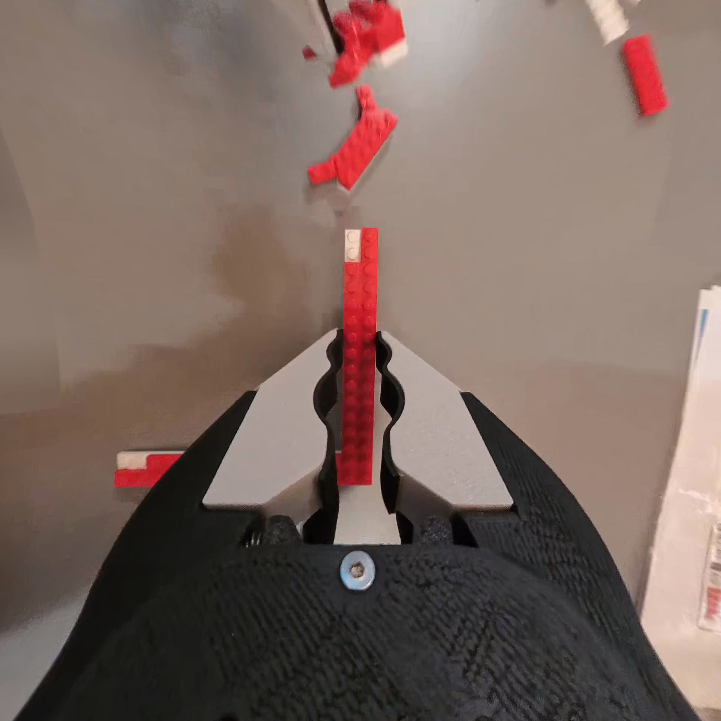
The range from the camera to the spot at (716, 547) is 0.210 m.
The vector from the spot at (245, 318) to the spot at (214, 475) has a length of 0.112 m.
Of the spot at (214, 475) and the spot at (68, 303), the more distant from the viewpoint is the spot at (68, 303).
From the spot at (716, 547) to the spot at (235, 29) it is 0.444 m.
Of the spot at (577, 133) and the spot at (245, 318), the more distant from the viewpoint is the spot at (577, 133).
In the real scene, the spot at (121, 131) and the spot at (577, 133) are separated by 0.268 m, point to point.
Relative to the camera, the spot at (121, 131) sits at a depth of 0.157 m.
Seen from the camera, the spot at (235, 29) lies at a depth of 0.165 m.
